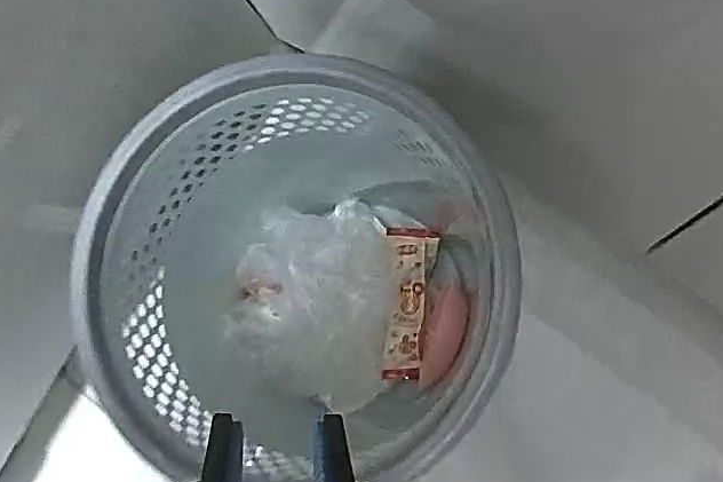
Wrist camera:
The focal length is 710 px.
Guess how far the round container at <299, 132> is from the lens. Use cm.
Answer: 47.6 centimetres
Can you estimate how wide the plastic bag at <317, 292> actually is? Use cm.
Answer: 12.4 centimetres
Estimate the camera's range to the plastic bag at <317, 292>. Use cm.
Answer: 57.2 centimetres
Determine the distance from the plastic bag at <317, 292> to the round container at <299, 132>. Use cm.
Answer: 14.8 centimetres
